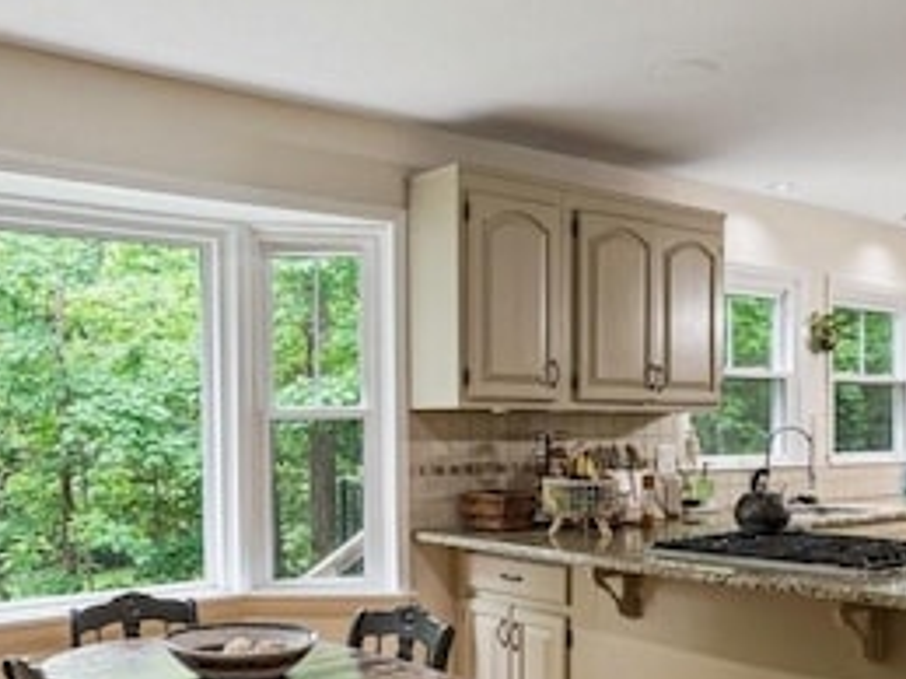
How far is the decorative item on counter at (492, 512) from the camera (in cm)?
441.8
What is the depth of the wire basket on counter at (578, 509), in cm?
444.1
